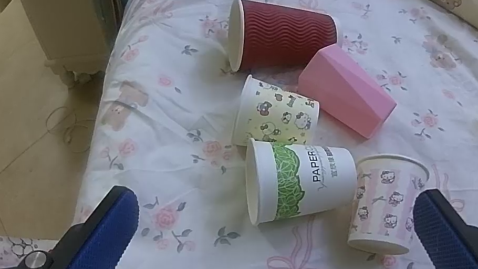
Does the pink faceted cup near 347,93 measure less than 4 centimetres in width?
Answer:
no
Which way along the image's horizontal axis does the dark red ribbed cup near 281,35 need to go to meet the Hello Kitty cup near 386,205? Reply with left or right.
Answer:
right
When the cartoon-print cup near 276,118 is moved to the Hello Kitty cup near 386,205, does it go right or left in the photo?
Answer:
right
